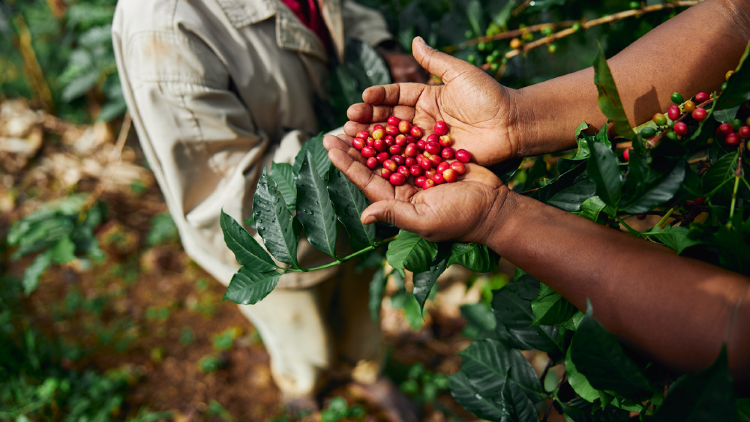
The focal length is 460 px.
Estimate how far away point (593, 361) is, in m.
0.306
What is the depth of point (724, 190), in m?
0.336
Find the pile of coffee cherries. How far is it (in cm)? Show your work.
Location: (412, 153)
Opposite edges: (352, 141), (464, 165)
Size in the image = √((464 − 352)² + (165 − 141)²) = 115 px
Physical size ≈ 12.4 cm
Depth = focal length × physical size / size in the image = 460 × 12.4 / 115 = 49.6 cm
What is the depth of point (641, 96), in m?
0.451
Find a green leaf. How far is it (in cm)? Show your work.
Location: (316, 209)
Opposite edges: (308, 150), (328, 254)
Size in the image = √((328 − 308)² + (254 − 150)²) = 106 px
Physical size ≈ 9.3 cm
Depth = focal length × physical size / size in the image = 460 × 9.3 / 106 = 40.4 cm
